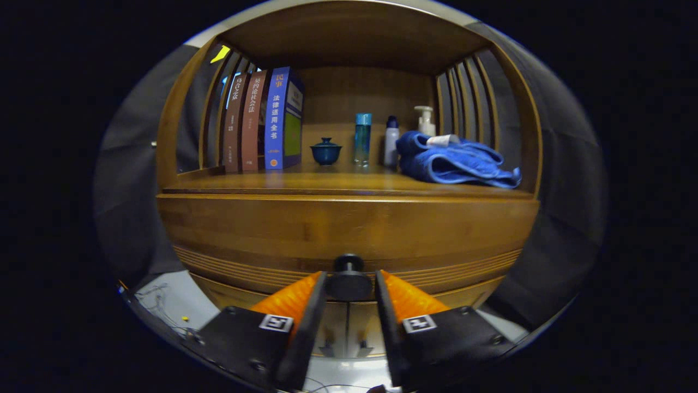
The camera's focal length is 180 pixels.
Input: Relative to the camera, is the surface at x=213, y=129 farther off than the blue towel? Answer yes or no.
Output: yes
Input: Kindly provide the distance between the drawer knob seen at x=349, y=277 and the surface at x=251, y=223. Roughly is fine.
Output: about 10 centimeters
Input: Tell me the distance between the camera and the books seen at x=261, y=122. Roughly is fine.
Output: about 28 centimeters
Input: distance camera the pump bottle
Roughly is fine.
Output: about 36 centimeters
